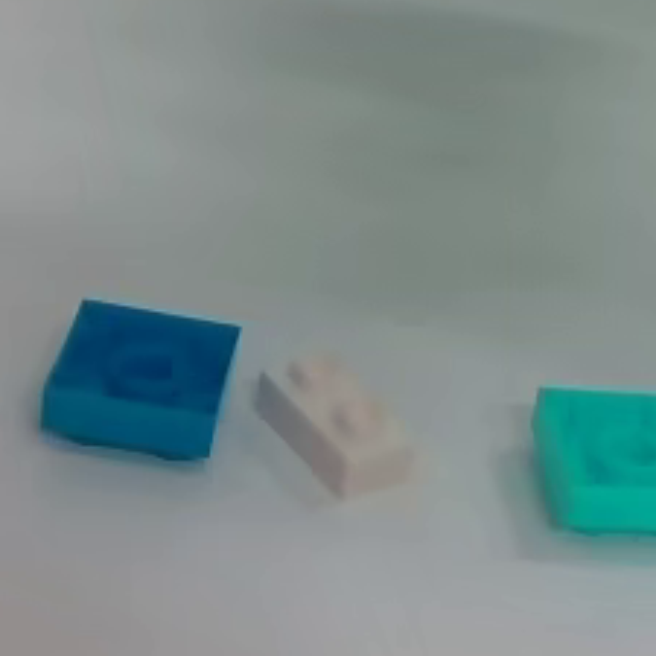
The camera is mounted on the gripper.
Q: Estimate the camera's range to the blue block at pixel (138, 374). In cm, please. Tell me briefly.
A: The distance between the lens and the blue block at pixel (138, 374) is 33.1 centimetres.
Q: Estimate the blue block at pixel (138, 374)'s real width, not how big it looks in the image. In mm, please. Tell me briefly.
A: Width-wise, the blue block at pixel (138, 374) comes in at 31 millimetres.
